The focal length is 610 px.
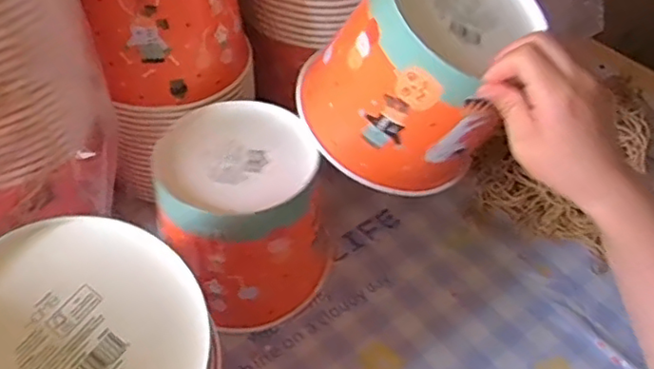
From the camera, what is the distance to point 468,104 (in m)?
0.419

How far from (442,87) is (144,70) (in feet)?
0.836

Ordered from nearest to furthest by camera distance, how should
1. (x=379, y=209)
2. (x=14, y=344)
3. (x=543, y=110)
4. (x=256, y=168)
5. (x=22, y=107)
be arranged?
1. (x=14, y=344)
2. (x=543, y=110)
3. (x=22, y=107)
4. (x=256, y=168)
5. (x=379, y=209)

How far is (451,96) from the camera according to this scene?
0.413m

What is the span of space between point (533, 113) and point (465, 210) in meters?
0.264

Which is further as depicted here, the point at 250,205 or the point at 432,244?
the point at 432,244

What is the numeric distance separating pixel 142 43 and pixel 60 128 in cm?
9.7

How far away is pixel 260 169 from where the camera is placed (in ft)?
1.620

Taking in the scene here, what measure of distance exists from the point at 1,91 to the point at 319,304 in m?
0.309

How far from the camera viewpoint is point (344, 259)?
59.1 centimetres

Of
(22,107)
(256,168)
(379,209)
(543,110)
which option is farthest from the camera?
(379,209)

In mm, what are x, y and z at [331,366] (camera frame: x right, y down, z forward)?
(4, 154, 514)

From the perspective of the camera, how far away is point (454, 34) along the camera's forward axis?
428 mm

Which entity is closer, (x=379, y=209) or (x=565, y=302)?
(x=565, y=302)

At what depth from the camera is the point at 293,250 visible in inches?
19.62

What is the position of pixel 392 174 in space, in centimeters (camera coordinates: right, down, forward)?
(5.3, -0.8, 49.1)

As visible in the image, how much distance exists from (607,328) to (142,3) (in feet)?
1.607

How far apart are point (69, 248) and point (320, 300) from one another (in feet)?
0.910

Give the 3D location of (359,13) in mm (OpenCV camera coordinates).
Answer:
(24, -126, 446)

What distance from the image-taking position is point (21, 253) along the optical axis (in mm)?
312

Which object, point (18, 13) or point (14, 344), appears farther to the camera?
point (18, 13)

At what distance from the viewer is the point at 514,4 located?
465 mm

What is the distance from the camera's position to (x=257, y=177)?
48.8 cm
